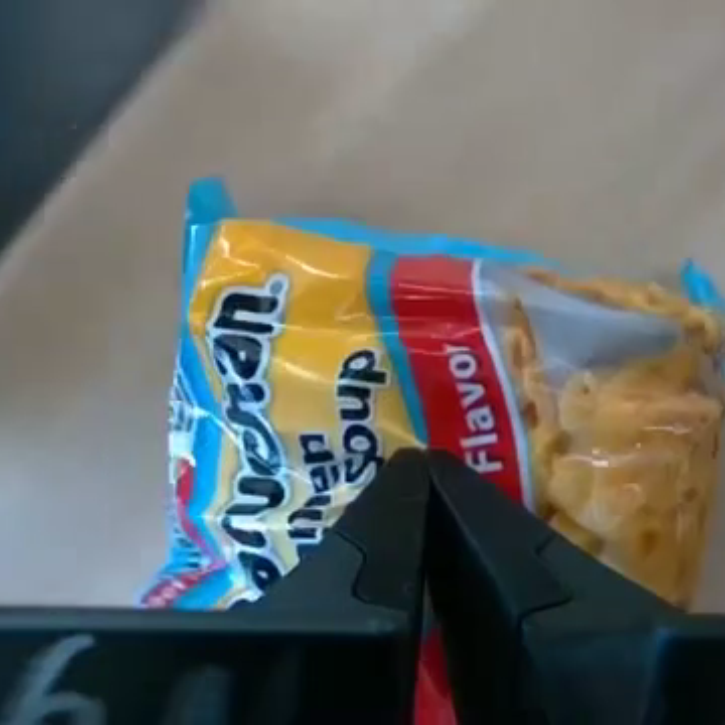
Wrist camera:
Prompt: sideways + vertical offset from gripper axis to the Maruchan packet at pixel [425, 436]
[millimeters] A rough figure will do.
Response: 1 mm to the left and 8 mm up

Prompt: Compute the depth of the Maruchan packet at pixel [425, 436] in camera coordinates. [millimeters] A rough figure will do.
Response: 108 mm

